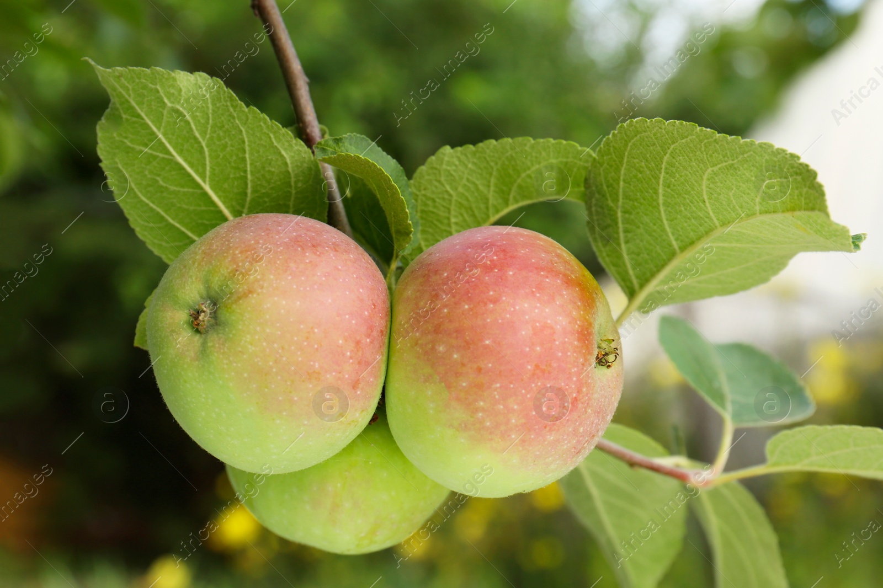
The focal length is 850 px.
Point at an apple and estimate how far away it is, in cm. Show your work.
Position in the image: (500, 361)
Edge pixels: (497, 496), (503, 229)
Size in the image = sqrt((503 - 497)^2 + (496 - 229)^2) = 267 px
Physical size: about 6.7 cm
Distance from the camera = focal length * physical size / size in the image = 850 * 6.7 / 267 = 21.3 cm
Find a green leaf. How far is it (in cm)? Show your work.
Position in the image: (700, 211)
Edge pixels: (588, 206), (845, 227)
Size in the image = sqrt((845 - 588)^2 + (227 - 206)^2) = 258 px
Physical size: about 6.9 cm
Distance from the camera = focal length * physical size / size in the image = 850 * 6.9 / 258 = 22.7 cm
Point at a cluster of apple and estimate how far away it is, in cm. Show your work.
Position in the image: (344, 345)
Edge pixels: (154, 365), (620, 380)
Size in the image = sqrt((620 - 154)^2 + (380 - 365)^2) = 466 px
Physical size: about 11.7 cm
Distance from the camera = focal length * physical size / size in the image = 850 * 11.7 / 466 = 21.3 cm
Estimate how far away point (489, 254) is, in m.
0.22
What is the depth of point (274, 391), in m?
0.20
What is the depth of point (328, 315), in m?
0.21
